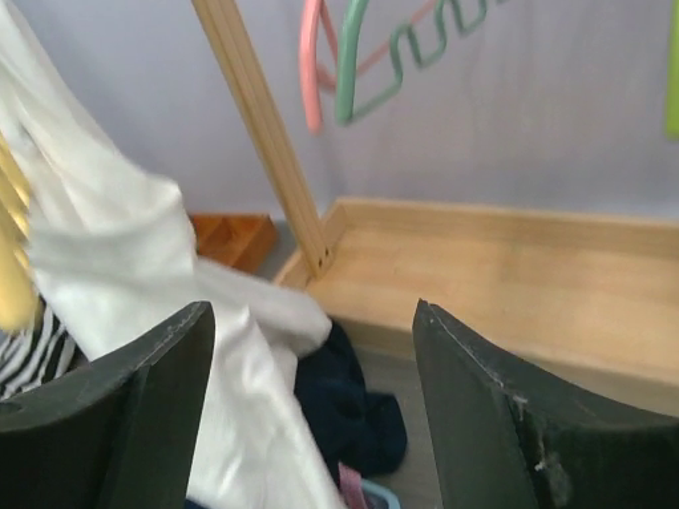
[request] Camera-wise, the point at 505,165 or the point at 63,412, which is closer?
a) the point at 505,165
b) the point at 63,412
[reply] b)
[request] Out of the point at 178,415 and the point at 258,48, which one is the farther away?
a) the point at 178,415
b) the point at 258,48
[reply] b)
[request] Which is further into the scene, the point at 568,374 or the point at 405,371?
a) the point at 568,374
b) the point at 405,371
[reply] b)
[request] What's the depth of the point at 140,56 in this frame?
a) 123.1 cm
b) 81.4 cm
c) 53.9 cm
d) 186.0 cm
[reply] b)
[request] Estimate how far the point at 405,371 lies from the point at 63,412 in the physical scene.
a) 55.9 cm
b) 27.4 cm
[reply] a)
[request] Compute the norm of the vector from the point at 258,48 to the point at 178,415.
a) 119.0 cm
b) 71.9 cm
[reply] b)
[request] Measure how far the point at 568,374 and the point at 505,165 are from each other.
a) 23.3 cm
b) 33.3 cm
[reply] b)
